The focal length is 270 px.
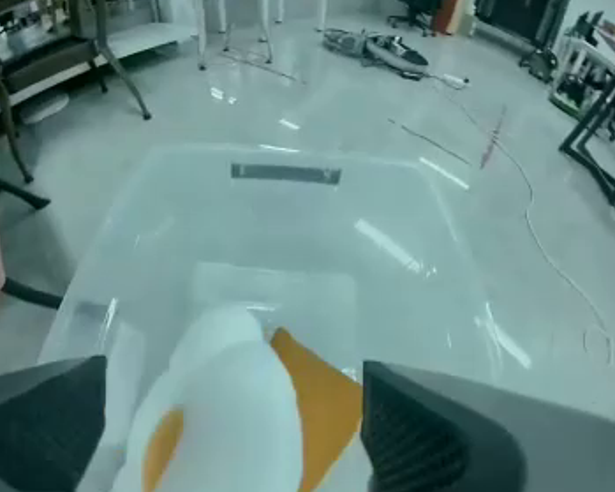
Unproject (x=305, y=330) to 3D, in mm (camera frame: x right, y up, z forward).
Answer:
(0, -160, 504)

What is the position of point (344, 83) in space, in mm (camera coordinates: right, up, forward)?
(235, 860, 1332)

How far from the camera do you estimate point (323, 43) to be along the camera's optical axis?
1.844 meters

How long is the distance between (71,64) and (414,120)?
1437 mm

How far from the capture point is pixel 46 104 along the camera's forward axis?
0.897m

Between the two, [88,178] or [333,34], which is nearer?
[88,178]

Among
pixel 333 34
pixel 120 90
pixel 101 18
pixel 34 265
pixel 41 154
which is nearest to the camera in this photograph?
pixel 34 265

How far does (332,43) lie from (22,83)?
75.50 inches

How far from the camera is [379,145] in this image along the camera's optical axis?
3.255ft

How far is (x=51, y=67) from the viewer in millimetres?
517

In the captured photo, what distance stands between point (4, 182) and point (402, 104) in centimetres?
167.1

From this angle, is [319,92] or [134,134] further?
[319,92]

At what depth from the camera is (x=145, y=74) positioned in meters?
1.205

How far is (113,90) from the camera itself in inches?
41.68

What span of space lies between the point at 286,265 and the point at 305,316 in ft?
0.367

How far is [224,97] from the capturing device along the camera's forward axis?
107.6 cm

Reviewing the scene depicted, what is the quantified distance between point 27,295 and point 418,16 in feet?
14.930

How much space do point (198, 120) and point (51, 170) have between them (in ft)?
2.016

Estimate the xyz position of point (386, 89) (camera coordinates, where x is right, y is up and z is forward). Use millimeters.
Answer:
(475, 848, 1378)

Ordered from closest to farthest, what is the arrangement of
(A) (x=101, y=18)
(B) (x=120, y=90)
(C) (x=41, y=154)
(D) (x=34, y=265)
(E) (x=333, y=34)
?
(D) (x=34, y=265)
(A) (x=101, y=18)
(C) (x=41, y=154)
(B) (x=120, y=90)
(E) (x=333, y=34)

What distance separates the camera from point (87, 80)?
1.145m

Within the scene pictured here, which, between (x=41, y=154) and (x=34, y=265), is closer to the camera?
(x=34, y=265)

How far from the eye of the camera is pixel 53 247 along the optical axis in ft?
1.646
